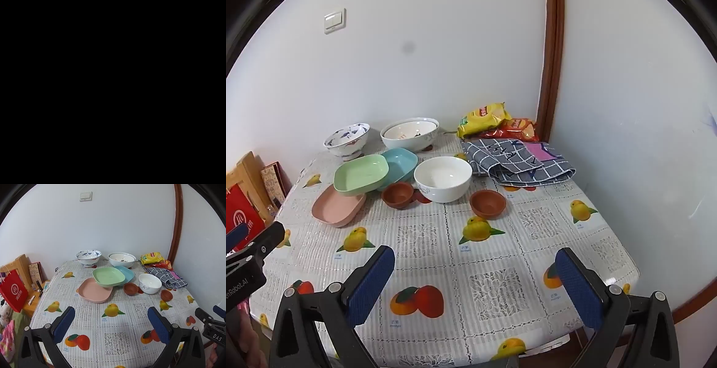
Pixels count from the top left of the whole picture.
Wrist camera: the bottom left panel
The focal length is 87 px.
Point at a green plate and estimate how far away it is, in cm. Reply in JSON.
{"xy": [108, 276], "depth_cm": 43.8}
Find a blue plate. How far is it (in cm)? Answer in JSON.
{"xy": [126, 272], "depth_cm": 50.0}
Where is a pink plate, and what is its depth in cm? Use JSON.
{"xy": [94, 292], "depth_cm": 38.3}
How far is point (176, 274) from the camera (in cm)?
50.7
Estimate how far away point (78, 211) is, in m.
0.439
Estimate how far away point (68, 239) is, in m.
0.559
